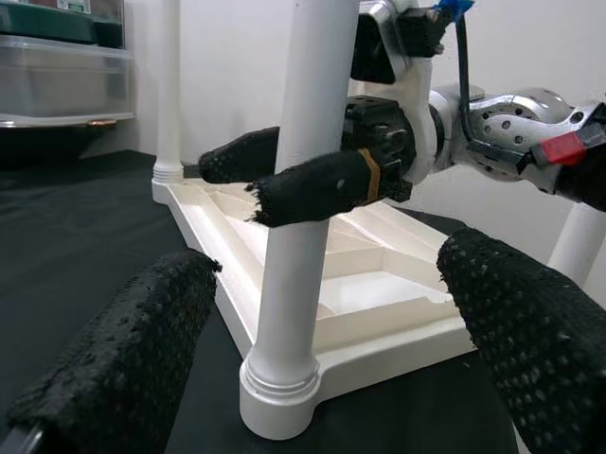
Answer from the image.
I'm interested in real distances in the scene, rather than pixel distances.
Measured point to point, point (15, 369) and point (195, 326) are 24.4 cm apart.
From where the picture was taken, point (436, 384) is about 29.4 cm away.
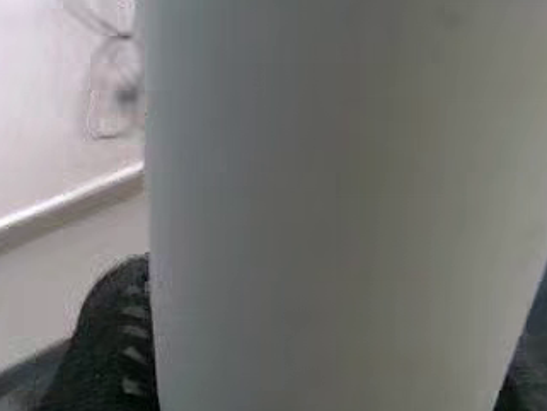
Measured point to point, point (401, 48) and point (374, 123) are 0.5 cm apart.
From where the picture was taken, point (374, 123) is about 4.8 cm away.
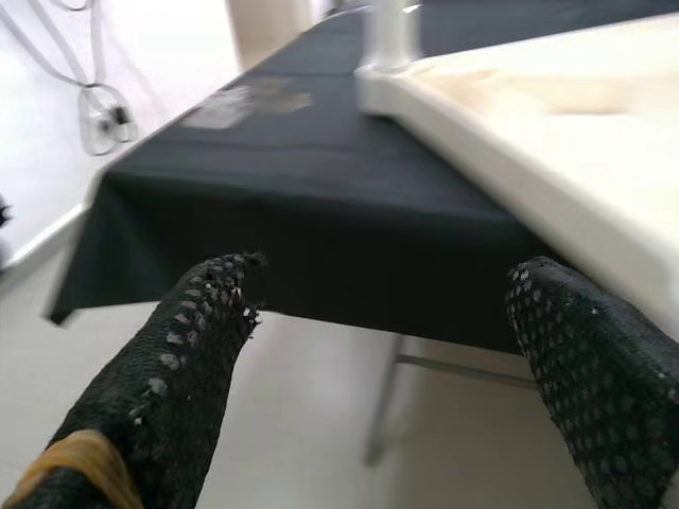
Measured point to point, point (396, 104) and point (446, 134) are 7.5 cm apart.
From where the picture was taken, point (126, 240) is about 35.8 cm away.
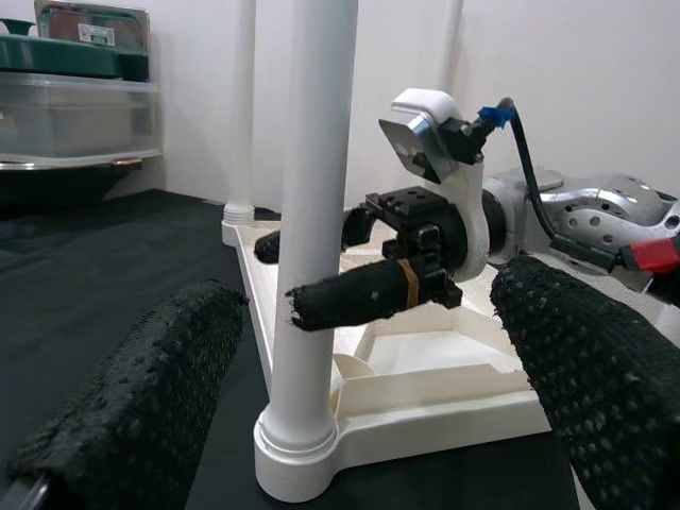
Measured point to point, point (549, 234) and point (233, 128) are 47.1 cm apart.
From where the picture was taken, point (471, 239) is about 24.7 cm away.
